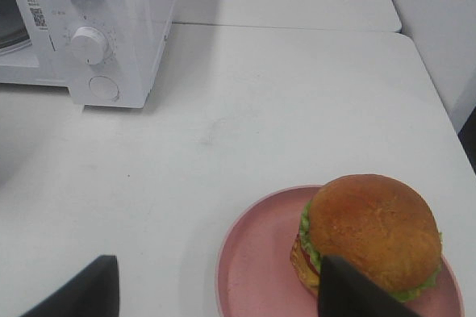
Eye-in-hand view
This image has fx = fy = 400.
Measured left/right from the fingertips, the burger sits 112 millimetres right.
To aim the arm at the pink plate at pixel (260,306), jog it 38 millimetres right and 156 millimetres down.
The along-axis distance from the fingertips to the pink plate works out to 184 millimetres.
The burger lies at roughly 287 millimetres from the camera.
